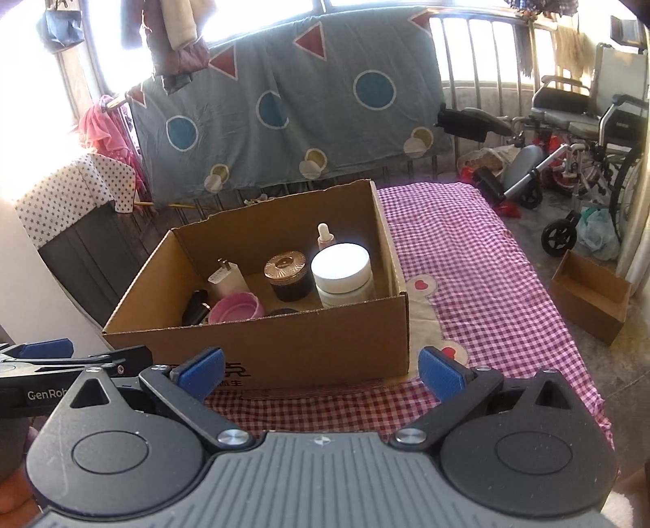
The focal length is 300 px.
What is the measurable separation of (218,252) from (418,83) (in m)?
1.336

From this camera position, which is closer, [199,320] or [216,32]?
[199,320]

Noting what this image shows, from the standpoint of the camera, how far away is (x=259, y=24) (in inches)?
43.59

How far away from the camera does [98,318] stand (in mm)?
969

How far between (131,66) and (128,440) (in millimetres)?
2201

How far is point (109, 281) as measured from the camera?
3.444 feet

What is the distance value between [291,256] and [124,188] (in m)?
1.183

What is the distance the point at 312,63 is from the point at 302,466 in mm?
1543

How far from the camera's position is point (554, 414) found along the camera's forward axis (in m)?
0.053

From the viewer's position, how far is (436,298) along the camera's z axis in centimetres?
33.0

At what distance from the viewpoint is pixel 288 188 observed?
1.642 m

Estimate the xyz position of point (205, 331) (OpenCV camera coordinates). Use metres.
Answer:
(-0.093, 0.043, 0.227)

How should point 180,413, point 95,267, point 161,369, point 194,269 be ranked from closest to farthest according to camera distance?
point 180,413, point 161,369, point 194,269, point 95,267

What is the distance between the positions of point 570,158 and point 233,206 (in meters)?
1.696

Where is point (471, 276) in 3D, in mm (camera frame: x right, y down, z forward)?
(182, -1, 341)

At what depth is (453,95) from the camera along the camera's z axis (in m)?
1.236

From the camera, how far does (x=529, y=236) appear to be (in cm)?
103.0

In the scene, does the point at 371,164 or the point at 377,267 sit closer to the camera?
the point at 377,267

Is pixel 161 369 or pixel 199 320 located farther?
pixel 199 320

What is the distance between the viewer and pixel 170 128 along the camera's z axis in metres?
1.376

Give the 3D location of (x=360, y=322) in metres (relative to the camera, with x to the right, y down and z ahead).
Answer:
(0.026, 0.032, 0.214)

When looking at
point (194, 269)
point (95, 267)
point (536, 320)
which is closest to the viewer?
point (536, 320)

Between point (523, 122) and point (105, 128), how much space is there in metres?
2.179
